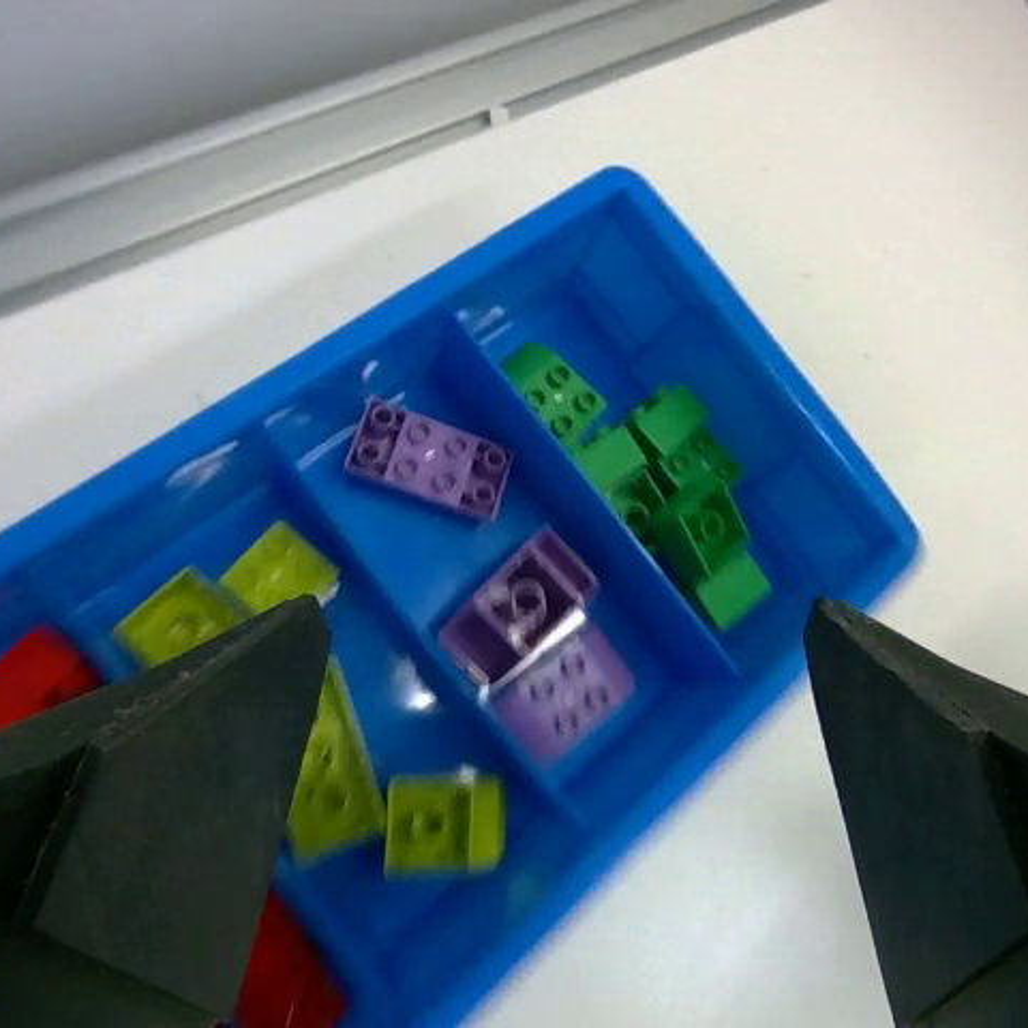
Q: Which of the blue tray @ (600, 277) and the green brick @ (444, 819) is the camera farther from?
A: Of the blue tray @ (600, 277) and the green brick @ (444, 819), the more distant from the viewpoint is the blue tray.
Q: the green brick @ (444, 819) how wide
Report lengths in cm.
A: The span of the green brick @ (444, 819) from edge to edge is 4.3 cm.
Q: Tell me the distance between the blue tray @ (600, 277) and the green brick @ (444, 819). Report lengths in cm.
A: The direct distance between the blue tray @ (600, 277) and the green brick @ (444, 819) works out to 23.8 cm.
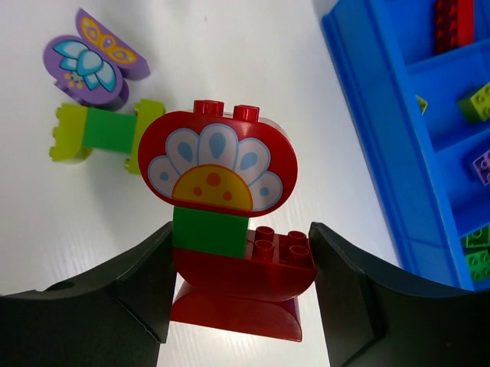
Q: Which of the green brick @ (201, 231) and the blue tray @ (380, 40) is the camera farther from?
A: Of the green brick @ (201, 231) and the blue tray @ (380, 40), the more distant from the viewpoint is the blue tray.
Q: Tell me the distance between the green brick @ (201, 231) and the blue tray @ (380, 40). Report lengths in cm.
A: The direct distance between the green brick @ (201, 231) and the blue tray @ (380, 40) works out to 22.1 cm.
